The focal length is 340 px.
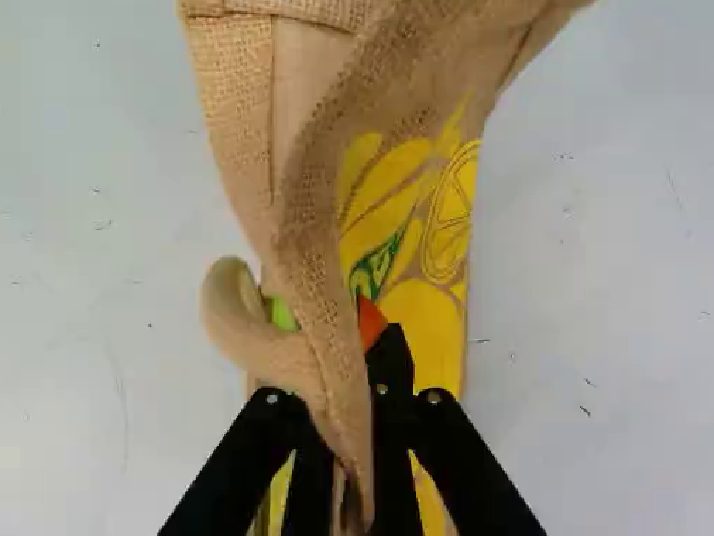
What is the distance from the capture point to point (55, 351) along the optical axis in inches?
15.16

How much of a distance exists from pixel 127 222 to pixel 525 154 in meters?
0.428

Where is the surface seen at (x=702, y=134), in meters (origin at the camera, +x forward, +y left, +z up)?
(0.347, -0.361, 0.140)

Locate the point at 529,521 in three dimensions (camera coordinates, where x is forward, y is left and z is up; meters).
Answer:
(0.090, -0.045, -0.066)

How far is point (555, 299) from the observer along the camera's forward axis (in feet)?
1.247

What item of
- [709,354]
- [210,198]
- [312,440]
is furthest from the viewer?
[709,354]

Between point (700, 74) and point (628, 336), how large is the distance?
28.5 centimetres

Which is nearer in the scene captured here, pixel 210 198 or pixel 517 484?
pixel 210 198

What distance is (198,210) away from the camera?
1.164 ft

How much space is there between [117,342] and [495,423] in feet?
1.482

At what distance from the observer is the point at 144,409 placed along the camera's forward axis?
40.0 centimetres

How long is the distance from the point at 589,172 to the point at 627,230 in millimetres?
78

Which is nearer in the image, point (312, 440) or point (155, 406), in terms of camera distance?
point (312, 440)

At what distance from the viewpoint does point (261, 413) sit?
12.0 centimetres

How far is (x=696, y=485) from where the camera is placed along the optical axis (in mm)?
432

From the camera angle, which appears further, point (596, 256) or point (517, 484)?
point (517, 484)

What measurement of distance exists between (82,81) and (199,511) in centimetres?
42.3

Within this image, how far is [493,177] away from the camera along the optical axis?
35.2 centimetres

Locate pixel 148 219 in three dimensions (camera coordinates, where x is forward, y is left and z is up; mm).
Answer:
(356, 225, 53)

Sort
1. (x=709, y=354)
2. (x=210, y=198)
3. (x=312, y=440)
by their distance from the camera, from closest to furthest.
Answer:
(x=312, y=440), (x=210, y=198), (x=709, y=354)

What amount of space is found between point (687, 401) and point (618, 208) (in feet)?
0.843

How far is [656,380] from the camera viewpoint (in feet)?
1.318

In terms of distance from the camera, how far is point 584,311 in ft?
1.258
